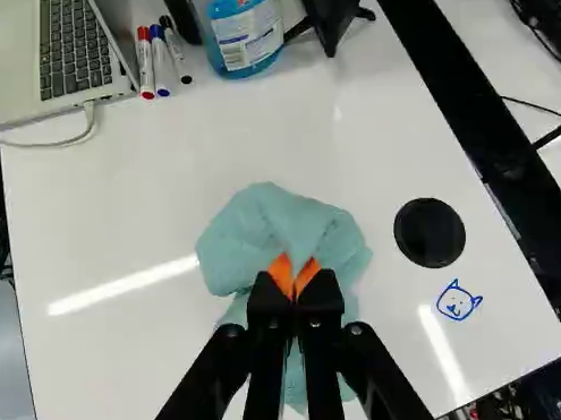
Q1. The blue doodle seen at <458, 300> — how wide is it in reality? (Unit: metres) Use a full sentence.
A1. The width across the blue doodle seen at <458, 300> works out to 0.042 m.

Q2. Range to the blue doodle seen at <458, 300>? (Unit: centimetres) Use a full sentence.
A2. The estimated depth of the blue doodle seen at <458, 300> from the camera is 32.1 cm.

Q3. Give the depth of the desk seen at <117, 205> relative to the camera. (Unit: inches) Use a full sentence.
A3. Along the camera's viewing axis, the desk seen at <117, 205> is 13.8 in out.

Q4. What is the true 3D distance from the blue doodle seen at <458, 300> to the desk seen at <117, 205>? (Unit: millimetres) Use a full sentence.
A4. The distance separating the blue doodle seen at <458, 300> and the desk seen at <117, 205> is roughly 440 mm.

